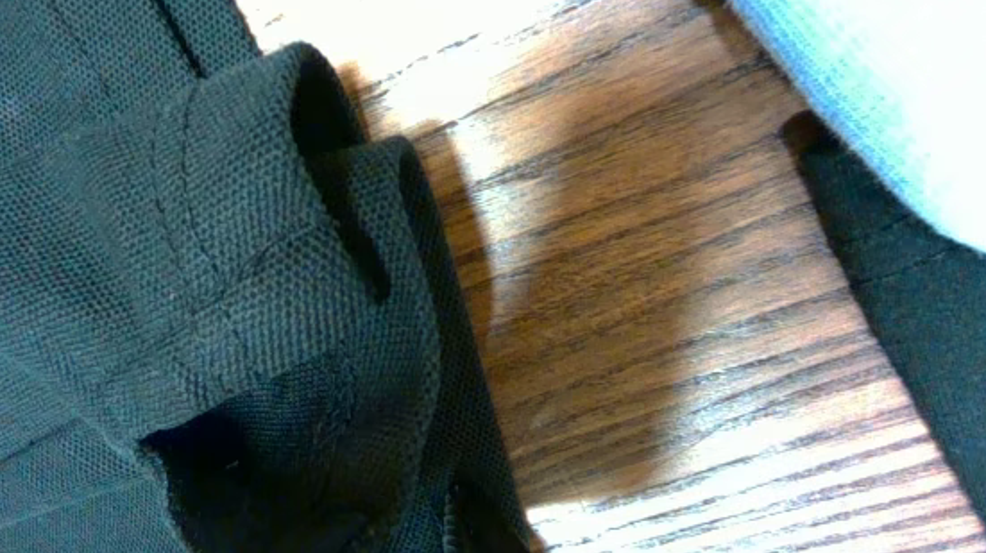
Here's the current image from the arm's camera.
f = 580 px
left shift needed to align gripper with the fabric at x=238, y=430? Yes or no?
Yes
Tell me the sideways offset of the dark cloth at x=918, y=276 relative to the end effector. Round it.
It comes to 6 cm to the right.
